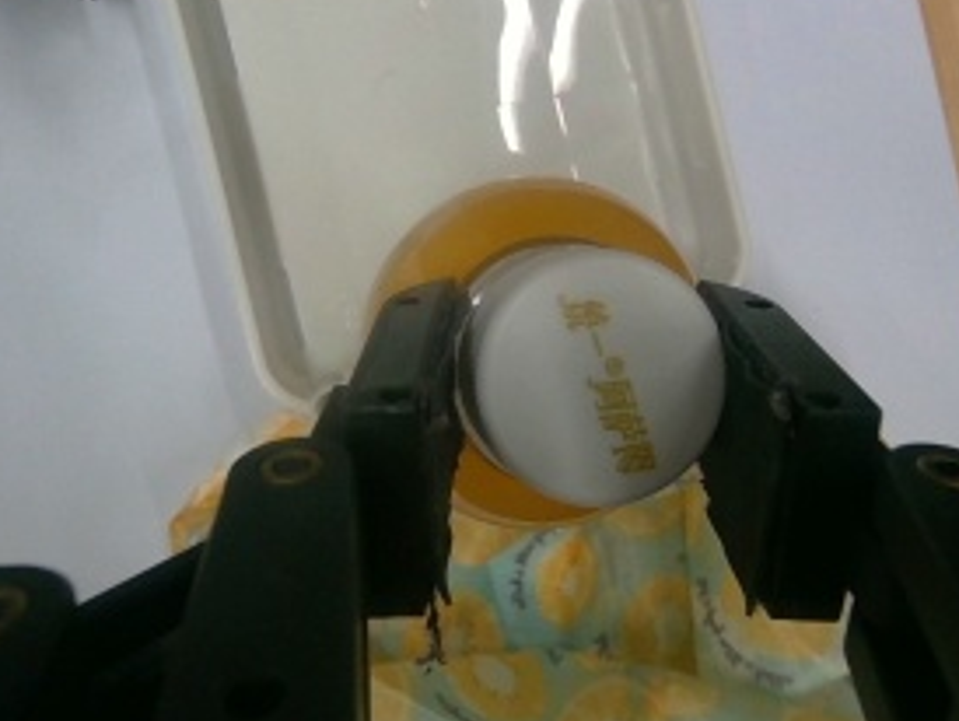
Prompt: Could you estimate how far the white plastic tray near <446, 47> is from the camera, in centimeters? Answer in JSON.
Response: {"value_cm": 32.9}

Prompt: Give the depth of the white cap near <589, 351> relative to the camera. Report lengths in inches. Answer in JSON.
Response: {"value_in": 3.5}

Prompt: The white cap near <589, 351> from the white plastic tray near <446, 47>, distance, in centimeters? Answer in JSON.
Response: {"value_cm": 26.9}

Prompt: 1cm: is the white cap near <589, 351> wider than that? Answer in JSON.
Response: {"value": true}

